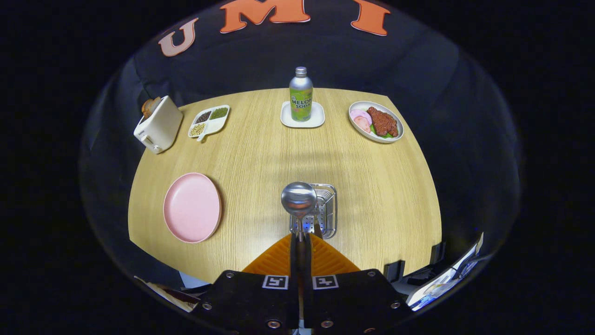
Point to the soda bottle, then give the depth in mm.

[300, 94], 323 millimeters

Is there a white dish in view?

Yes.

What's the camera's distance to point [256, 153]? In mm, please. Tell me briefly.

Roughly 388 millimeters.

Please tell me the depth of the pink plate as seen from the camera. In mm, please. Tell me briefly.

It's about 309 millimeters away.

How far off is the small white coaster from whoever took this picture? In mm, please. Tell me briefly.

About 434 millimeters from the camera.

